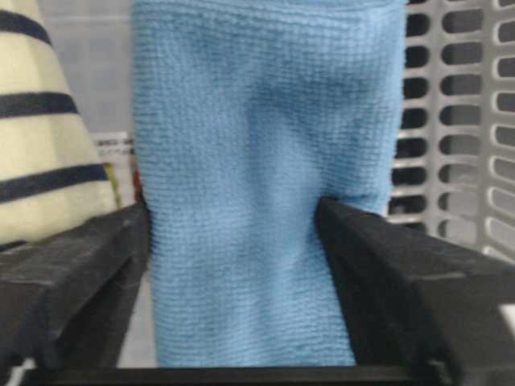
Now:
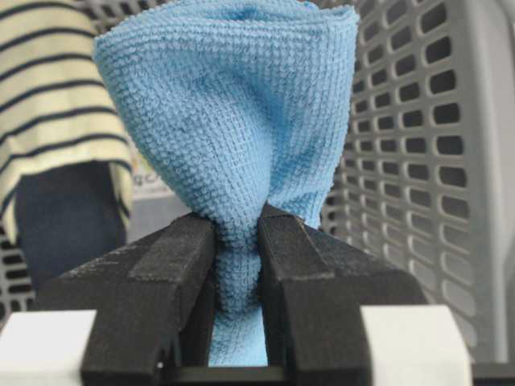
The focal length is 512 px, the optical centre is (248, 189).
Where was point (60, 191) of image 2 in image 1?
out of view
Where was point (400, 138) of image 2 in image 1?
out of view
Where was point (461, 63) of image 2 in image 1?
out of view
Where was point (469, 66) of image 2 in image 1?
out of view
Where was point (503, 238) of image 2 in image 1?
out of view
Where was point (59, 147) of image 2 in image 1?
out of view
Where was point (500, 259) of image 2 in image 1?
out of view
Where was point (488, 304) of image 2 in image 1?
out of view
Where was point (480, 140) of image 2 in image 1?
out of view
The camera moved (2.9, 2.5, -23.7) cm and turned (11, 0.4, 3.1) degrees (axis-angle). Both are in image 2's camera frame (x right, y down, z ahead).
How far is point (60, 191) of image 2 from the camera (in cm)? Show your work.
Match in image 1: out of view, so can't triangulate
Estimated depth ~ 36.0 cm
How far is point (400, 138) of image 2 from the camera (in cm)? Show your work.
Match in image 1: out of view, so can't triangulate
Estimated depth ~ 33.2 cm
